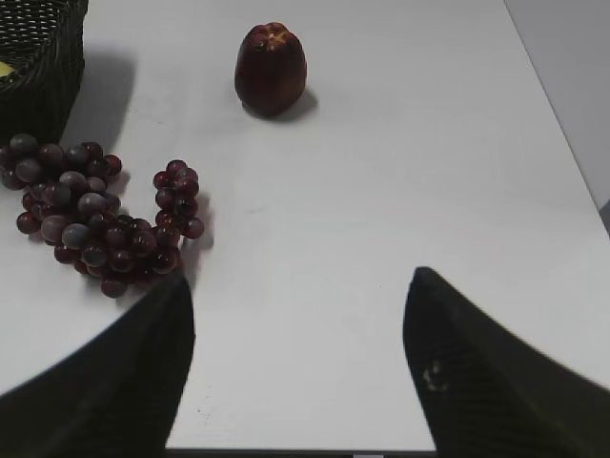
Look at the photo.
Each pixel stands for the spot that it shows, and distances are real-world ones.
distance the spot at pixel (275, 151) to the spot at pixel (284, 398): 24.3 centimetres
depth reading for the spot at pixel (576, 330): 34.8 centimetres
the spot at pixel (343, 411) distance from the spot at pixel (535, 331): 15.4 centimetres
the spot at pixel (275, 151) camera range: 47.8 centimetres
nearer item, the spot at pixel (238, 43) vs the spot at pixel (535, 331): The spot at pixel (535, 331)
